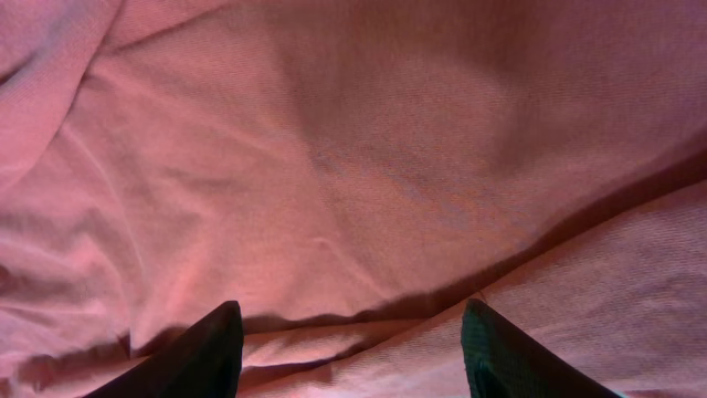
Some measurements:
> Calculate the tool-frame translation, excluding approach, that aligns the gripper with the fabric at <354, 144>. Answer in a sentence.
The offset is 1 millimeter to the right and 34 millimeters up.
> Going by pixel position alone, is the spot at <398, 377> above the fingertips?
No.
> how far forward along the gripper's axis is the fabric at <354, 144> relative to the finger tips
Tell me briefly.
57 millimeters or so.
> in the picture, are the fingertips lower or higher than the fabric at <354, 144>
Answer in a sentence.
The fingertips are lower in the picture.
